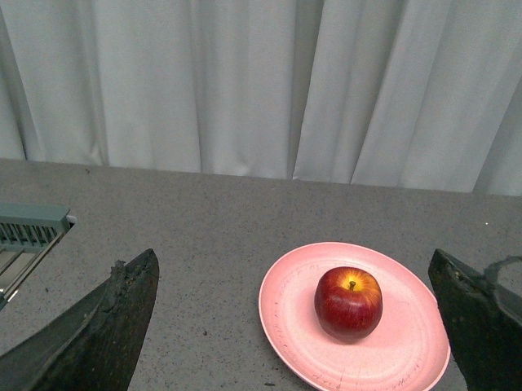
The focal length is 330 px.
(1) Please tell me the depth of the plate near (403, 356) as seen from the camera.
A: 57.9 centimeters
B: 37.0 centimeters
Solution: B
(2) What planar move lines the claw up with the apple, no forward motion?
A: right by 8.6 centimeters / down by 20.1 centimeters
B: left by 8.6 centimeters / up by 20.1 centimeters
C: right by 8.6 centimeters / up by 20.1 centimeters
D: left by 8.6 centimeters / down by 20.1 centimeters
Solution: A
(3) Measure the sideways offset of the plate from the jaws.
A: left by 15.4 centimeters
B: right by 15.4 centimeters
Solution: B
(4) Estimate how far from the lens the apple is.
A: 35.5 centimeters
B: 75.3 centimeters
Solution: A
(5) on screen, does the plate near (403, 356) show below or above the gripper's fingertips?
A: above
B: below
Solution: B
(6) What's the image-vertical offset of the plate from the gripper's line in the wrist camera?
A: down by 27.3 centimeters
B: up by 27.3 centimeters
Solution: A
